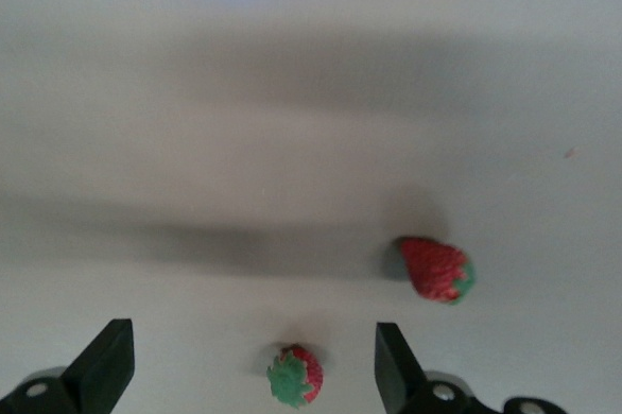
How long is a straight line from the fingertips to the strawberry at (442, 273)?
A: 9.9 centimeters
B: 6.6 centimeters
A

